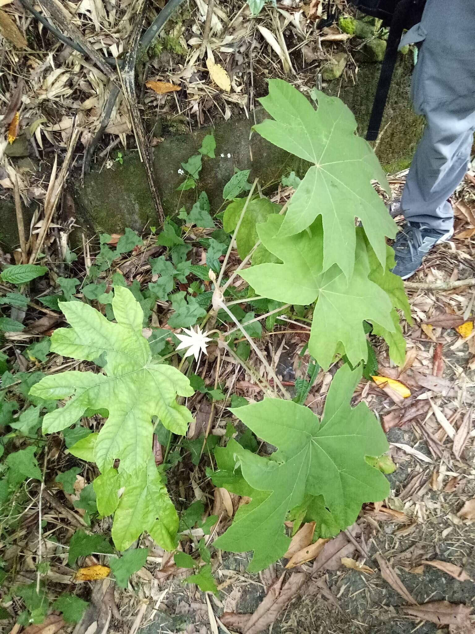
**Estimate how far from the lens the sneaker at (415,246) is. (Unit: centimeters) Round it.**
About 122 cm from the camera.

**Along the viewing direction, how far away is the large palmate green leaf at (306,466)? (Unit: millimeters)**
Somewhere near 769 mm.

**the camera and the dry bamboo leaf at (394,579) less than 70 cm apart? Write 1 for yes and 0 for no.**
0

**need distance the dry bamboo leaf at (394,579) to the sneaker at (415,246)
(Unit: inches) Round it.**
Best guess: 33 in.

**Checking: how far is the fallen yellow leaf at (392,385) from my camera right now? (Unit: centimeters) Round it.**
Approximately 119 cm.

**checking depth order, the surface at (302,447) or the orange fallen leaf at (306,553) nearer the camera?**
The surface at (302,447) is in front.

